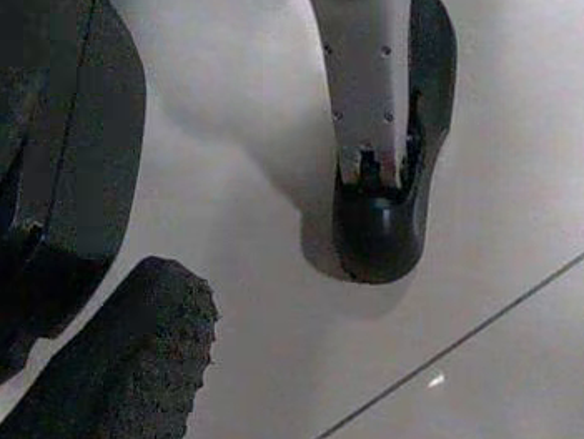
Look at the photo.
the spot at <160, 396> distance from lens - 8.2 centimeters
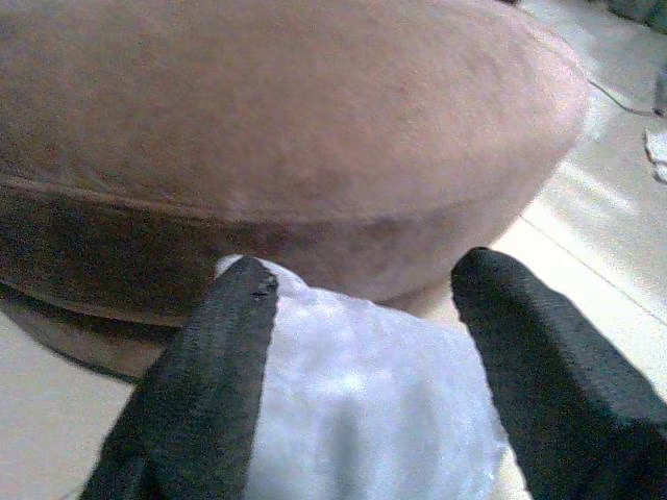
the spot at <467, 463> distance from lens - 29.0 centimeters
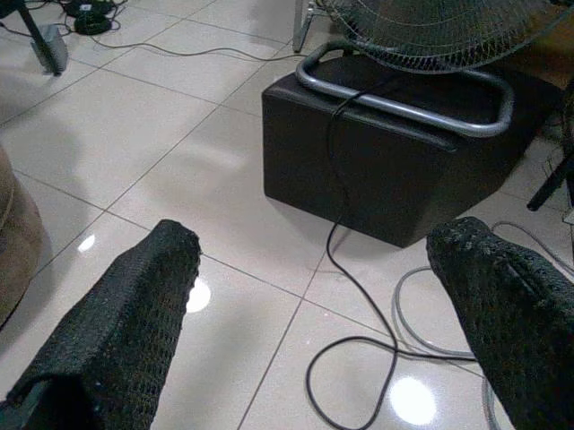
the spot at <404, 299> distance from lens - 80.7 centimeters
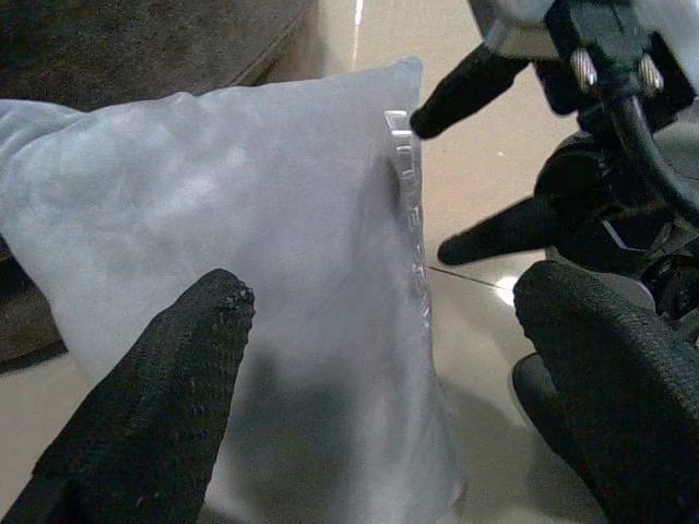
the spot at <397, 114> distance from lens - 27.6 centimeters
